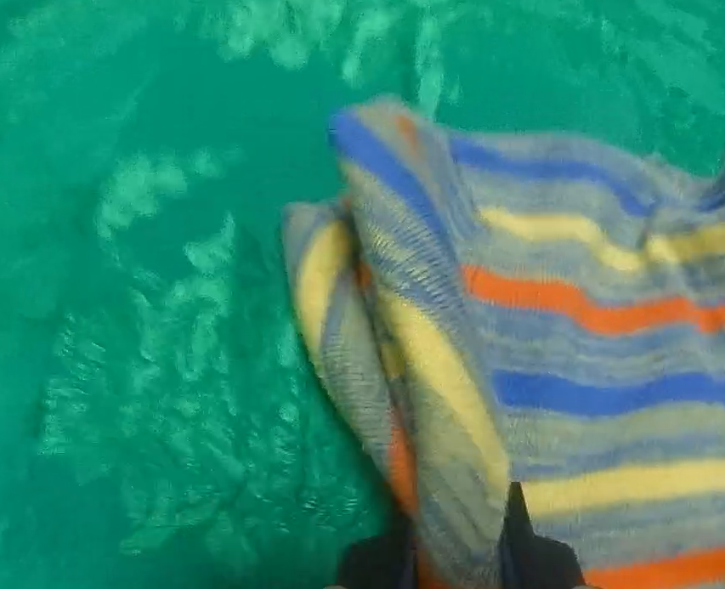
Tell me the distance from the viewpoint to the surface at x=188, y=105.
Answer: 0.196 m
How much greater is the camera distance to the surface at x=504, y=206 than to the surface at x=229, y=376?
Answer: 0.024 m
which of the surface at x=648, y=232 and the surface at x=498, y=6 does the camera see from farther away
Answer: the surface at x=498, y=6
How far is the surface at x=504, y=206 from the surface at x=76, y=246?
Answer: 0.134 m
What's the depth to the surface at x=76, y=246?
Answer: 0.151 m
